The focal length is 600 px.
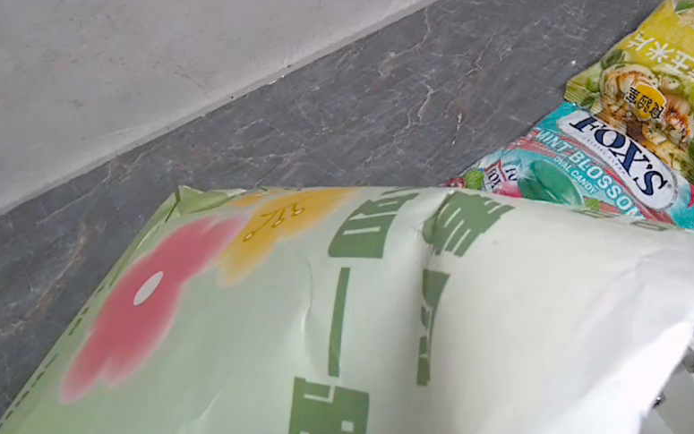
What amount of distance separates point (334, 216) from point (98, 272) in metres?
0.344

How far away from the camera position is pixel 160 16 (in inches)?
20.46

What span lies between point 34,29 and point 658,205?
0.457m

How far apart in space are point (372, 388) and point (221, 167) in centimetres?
39.4

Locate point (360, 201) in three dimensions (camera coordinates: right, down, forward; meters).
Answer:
(0.005, -0.004, 0.160)

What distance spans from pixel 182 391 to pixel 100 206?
38.4cm

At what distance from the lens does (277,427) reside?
0.130 meters

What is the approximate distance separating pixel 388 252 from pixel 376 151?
33.8 cm

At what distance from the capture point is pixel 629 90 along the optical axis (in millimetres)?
402

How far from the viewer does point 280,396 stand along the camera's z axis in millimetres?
132

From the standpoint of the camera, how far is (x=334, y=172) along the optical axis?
0.465 meters

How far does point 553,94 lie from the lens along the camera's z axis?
0.461 m

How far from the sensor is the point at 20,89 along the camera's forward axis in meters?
0.508

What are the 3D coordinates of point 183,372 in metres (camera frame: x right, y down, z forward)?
(-0.036, 0.034, 0.152)

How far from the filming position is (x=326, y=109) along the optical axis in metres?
0.514

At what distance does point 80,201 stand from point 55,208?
0.058ft

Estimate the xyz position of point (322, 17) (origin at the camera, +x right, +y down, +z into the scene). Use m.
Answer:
(-0.018, -0.177, 0.576)

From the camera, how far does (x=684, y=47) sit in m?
0.392
